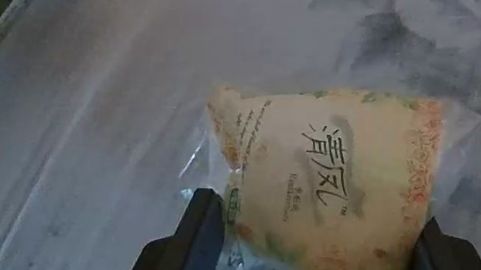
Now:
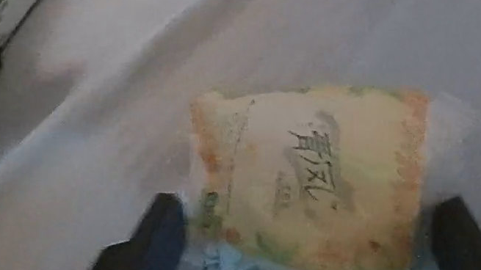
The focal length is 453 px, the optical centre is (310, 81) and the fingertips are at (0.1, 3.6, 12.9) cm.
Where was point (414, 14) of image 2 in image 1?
[171, 3]
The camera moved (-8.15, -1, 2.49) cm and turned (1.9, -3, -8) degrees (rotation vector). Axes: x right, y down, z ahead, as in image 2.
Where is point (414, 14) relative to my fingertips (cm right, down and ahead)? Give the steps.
Same point in image 1: (171, 3)
Lens distortion: small
Without the rotation = (171, 3) rotated by (-1.9, 3, 8) degrees = (208, 3)
Disparity in x = 208 - 414 = -206 px
Pixels from centre = 208 - 310 = -102 px
Depth = (focal length × move right - pixels from centre × move ahead) / disparity = (453 × (-8.15) - (-102) × 2.49) / (-206) = (-3691.95 - (-253.98)) / (-206) = -3437.97 / (-206) = 16.7 cm
Right of the camera = (x - centre x) × depth / focal length = (414 - 310) × 16.7 / 453 = 3.8 cm
Down from the camera = (y - centre y) × depth / focal length = (14 - 81) × 16.7 / 453 = -2.5 cm
From the fingertips = (right, down, depth) - fingertips = (3.8, -2.5, 16.7) - (0.1, 3.6, 12.9) = (3.7, -6.1, 3.8) cm
Between the fingers? no
